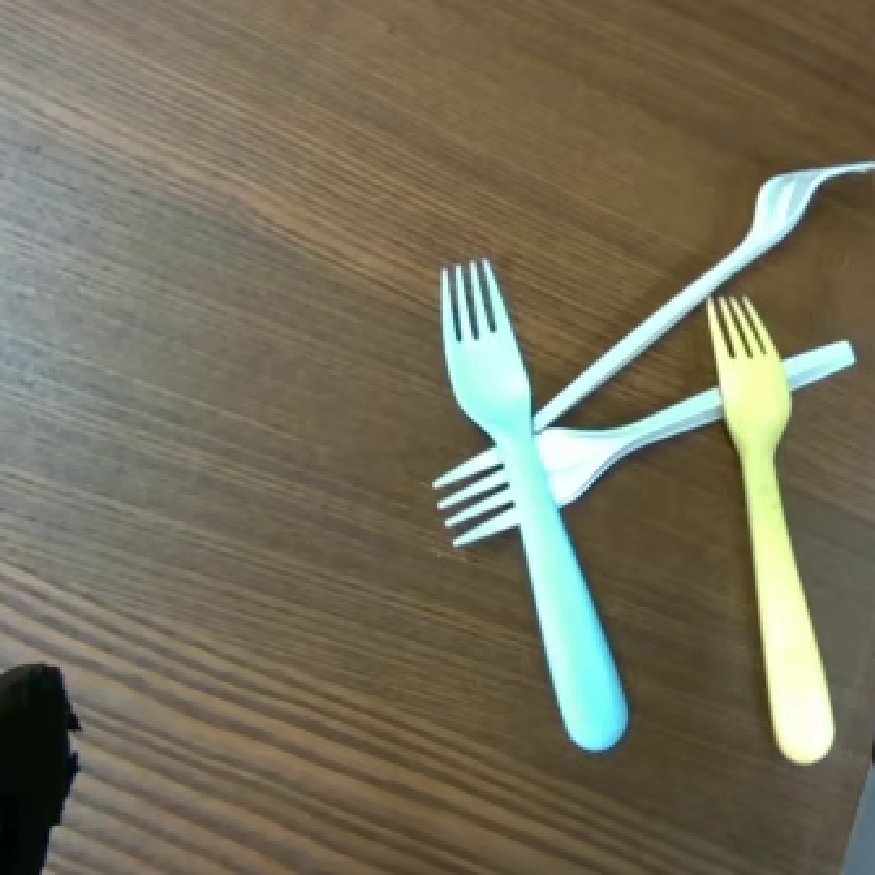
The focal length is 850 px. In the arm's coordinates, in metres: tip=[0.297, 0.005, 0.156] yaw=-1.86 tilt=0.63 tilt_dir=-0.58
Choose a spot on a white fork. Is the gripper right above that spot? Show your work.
White fork: pixel (576, 449)
Where the gripper would land: (358, 591)
Gap right in the picture ≈ 0.067 m
Gap up in the picture ≈ 0.046 m
Picture right, in the arm's axes = (cos(yaw), sin(yaw)) = (cos(-1.86), sin(-1.86)) = (-0.285, -0.958)
Picture up, in the arm's axes = (-sin(yaw), cos(yaw)) = (0.958, -0.285)
Move = gap right × picture right + gap up × picture up = 0.067 × (-0.285, -0.958) + 0.046 × (0.958, -0.285) = (0.025, -0.077) m
Target = tip + move = (0.297, 0.005) + (0.025, -0.077) = (0.322, -0.072) m
Distance to move = √(0.025² + (-0.077)²) = 0.081 m
Lined up (within 0.02 m)? 0.081 ≥ 0.02, so no
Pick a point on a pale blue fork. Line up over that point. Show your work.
Pale blue fork: pixel (480, 342)
Where the gripper would land: (358, 591)
Gap right in the picture ≈ 0.035 m
Gap up in the picture ≈ 0.079 m
Picture right, in the arm's axes = (cos(yaw), sin(yaw)) = (cos(-1.86), sin(-1.86)) = (-0.285, -0.958)
Picture up, in the arm's axes = (-sin(yaw), cos(yaw)) = (0.958, -0.285)
Move = gap right × picture right + gap up × picture up = 0.035 × (-0.285, -0.958) + 0.079 × (0.958, -0.285) = (0.066, -0.056) m
Target = tip + move = (0.297, 0.005) + (0.066, -0.056) = (0.363, -0.051) m
Distance to move = √(0.066² + (-0.056)²) = 0.087 m
Already lined up (within 0.02 m)? 0.087 ≥ 0.02, so no
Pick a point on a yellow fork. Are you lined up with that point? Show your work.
Yellow fork: pixel (746, 352)
Where the gripper would land: (358, 591)
Gap right in the picture ≈ 0.130 m
Gap up in the picture ≈ 0.082 m
Picture right, in the arm's axes = (cos(yaw), sin(yaw)) = (cos(-1.86), sin(-1.86)) = (-0.285, -0.958)
Picture up, in the arm's axes = (-sin(yaw), cos(yaw)) = (0.958, -0.285)
Move = gap right × picture right + gap up × picture up = 0.130 × (-0.285, -0.958) + 0.082 × (0.958, -0.285) = (0.042, -0.148) m
Target = tip + move = (0.297, 0.005) + (0.042, -0.148) = (0.339, -0.143) m
Distance to move = √(0.042² + (-0.148)²) = 0.154 m
Lined up (within 0.02 m)? 0.154 ≥ 0.02, so no
